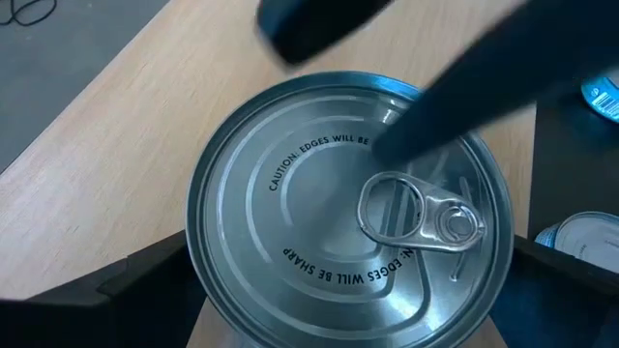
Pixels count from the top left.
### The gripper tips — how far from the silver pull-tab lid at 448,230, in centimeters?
That's about 4.1 cm.

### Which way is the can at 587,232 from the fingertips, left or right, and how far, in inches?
It's 7.6 in to the right.

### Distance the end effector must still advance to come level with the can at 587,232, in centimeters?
10.5 cm or so.

